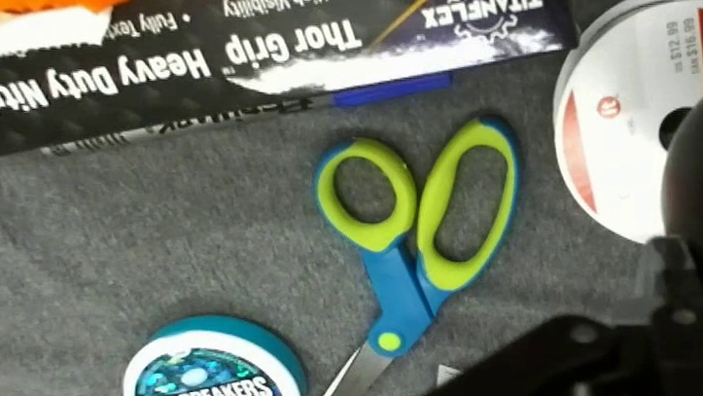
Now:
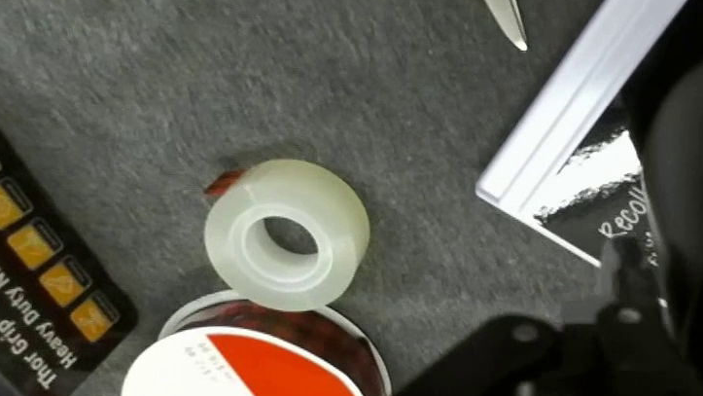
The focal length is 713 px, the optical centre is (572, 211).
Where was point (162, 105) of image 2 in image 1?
out of view
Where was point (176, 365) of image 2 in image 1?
[648, 43]
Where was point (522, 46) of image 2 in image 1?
out of view
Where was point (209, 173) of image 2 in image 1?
out of view
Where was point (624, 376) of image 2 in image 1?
on the gripper
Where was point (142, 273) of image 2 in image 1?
out of view
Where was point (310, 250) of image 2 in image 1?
out of view
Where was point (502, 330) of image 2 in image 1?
on the gripper
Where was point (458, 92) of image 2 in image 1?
out of view
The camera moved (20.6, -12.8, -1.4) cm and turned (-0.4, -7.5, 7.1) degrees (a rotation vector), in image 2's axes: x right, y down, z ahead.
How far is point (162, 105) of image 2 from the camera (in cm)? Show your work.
In image 1: out of view, so can't triangulate
Depth ≈ 25.2 cm
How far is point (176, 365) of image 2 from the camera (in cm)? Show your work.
In image 1: (648, 43)
Lens distortion: small
Without the rotation = (648, 43) rotated by (0.4, 7.5, -7.1) degrees = (722, 20)
Shift in x = 722 − 176 = 546 px
Pixels from centre = 722 − 572 = 150 px
Depth = (focal length × move right − pixels from centre × move ahead) ÷ shift = (713 × 20.6 − 150 × (-1.4)) ÷ 546 = (14687.8 − (-210)) ÷ 546 = 14897.8 ÷ 546 = 27.3 cm
